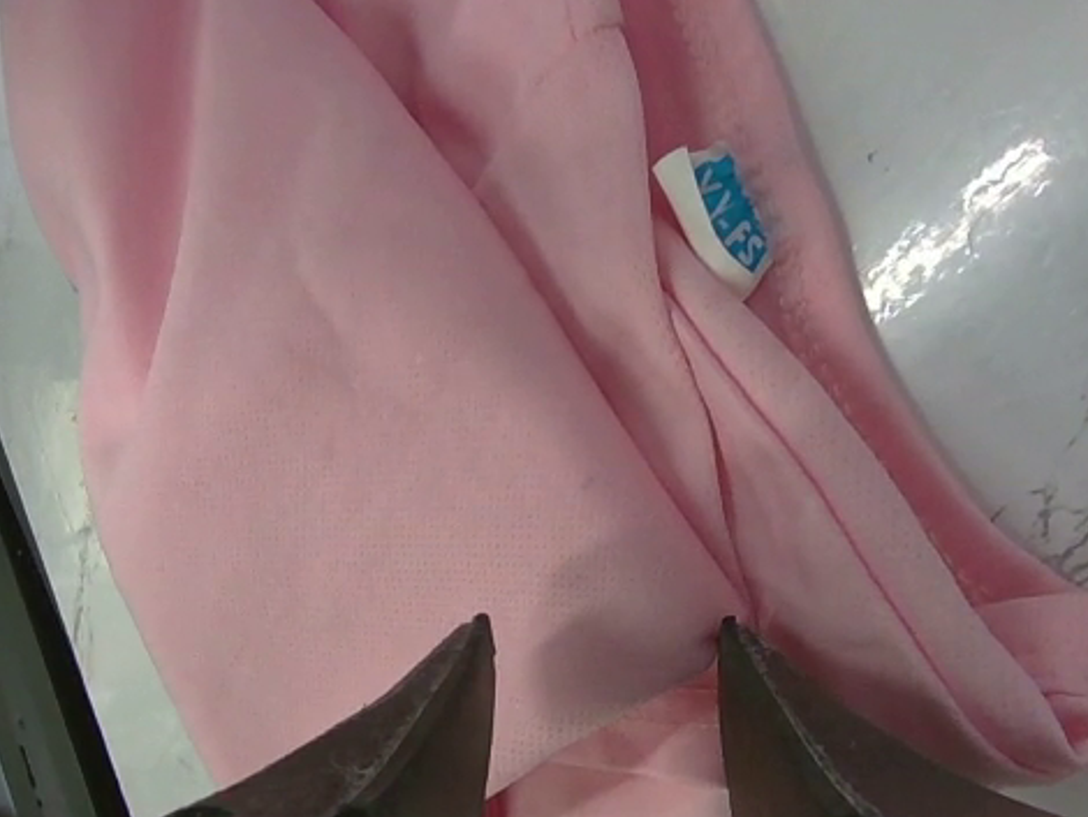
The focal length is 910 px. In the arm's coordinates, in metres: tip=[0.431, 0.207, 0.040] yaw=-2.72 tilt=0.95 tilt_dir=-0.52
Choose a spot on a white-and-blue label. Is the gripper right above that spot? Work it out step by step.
White-and-blue label: at (714, 214)
Spot straight below the gripper: (604, 651)
Error right in the image: about 0.012 m
Error up in the image: about 0.070 m
Image right, in the arm's axes = (cos(yaw), sin(yaw)) = (cos(-2.72), sin(-2.72)) = (-0.912, -0.409)
Image up, in the arm's axes = (-sin(yaw), cos(yaw)) = (0.409, -0.912)
Move = error right * image right + error up * image up = 0.012 * (-0.912, -0.409) + 0.070 * (0.409, -0.912) = (0.018, -0.069) m
Goal = tip + move = (0.431, 0.207) + (0.018, -0.069) = (0.449, 0.138) m
Length of the move = sqrt(0.018^2 + (-0.069)^2) = 0.071 m
Lined up (within 0.02 m)? 0.071 >= 0.02, so no
